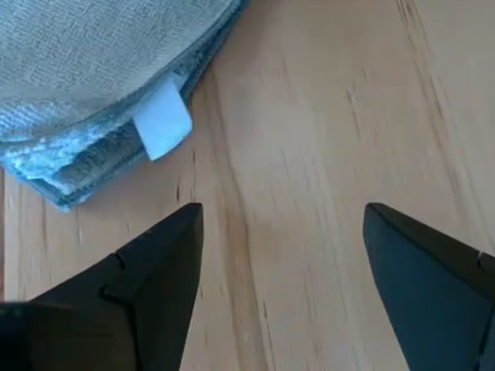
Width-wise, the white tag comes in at 20 mm.
